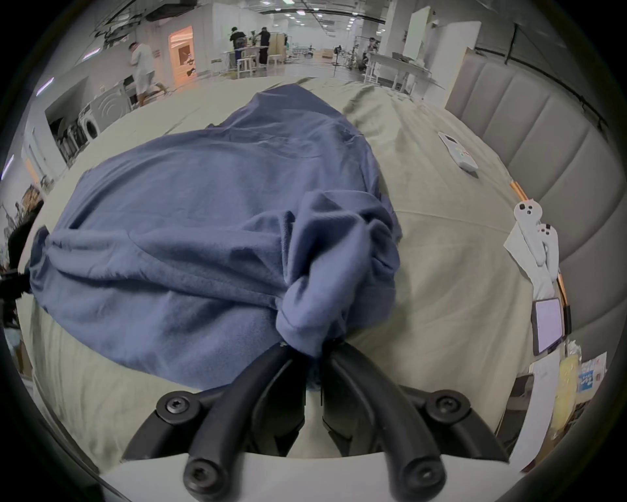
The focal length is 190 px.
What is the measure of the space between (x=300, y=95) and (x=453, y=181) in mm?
280

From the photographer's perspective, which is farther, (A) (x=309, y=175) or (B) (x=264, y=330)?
(A) (x=309, y=175)

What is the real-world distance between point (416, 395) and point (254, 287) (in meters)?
0.103

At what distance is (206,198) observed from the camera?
15.9cm

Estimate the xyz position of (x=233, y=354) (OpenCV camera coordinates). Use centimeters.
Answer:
(-4.8, 6.1, 9.3)

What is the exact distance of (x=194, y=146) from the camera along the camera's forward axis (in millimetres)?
203

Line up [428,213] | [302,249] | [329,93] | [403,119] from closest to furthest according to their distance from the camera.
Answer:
[302,249] → [428,213] → [403,119] → [329,93]

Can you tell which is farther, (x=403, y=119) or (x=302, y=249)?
(x=403, y=119)

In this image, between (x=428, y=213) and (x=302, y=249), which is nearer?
(x=302, y=249)

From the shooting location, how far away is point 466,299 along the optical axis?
0.413ft

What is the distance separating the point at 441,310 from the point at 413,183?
0.147 m

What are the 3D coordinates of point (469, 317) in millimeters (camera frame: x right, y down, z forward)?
(136, 58, 118)

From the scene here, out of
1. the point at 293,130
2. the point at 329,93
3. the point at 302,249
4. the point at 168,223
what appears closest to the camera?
the point at 302,249

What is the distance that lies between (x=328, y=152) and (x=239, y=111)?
0.179 metres

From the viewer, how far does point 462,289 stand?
0.428 ft

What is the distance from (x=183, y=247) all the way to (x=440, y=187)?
0.283m

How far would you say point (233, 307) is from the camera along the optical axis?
0.356 feet

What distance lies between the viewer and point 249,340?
0.318 feet

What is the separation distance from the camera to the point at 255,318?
10.3 centimetres

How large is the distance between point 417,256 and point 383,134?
22.5 cm

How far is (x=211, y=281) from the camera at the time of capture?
108mm

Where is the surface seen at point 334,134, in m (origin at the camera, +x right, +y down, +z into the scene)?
(0.025, -0.139, 0.192)

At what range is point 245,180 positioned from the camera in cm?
17.2
